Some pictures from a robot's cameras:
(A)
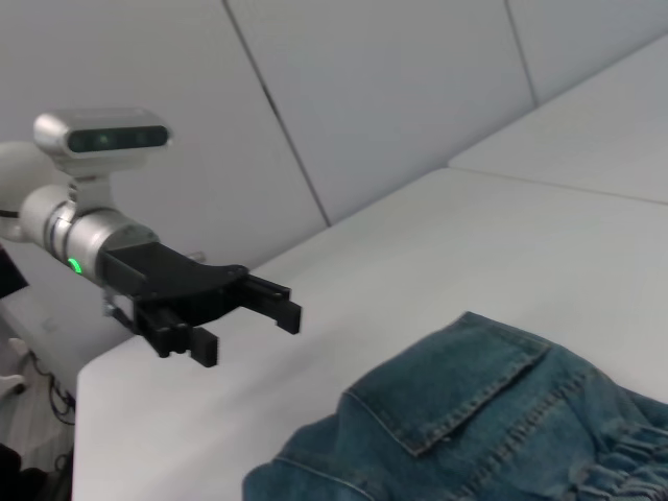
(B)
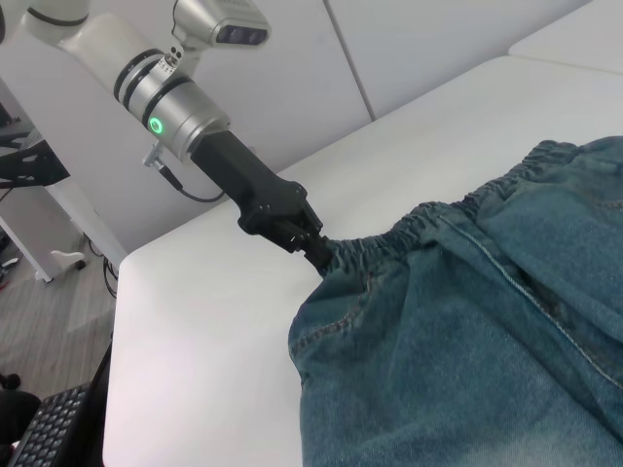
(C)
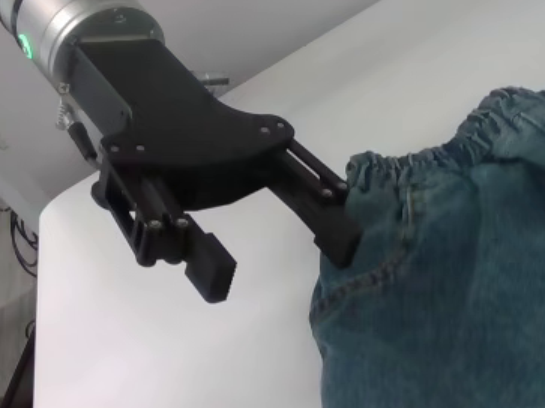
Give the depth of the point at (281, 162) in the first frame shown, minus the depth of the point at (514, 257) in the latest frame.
50.9 cm
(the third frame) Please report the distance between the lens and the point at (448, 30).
68.6 cm
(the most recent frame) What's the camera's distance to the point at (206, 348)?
50.4 cm
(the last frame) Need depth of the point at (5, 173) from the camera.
148.8 cm
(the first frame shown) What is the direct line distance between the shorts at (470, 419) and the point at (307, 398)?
18.1 cm
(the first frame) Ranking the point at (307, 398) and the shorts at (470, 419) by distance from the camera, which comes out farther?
the point at (307, 398)
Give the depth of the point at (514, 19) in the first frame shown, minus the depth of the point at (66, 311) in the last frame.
32.0 cm
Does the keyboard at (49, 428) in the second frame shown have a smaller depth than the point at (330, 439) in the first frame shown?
no
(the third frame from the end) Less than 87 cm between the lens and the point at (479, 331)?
yes
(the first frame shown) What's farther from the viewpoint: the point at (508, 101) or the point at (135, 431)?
the point at (508, 101)
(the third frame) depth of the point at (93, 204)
76.2 cm
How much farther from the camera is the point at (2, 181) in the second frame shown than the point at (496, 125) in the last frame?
94.2 cm
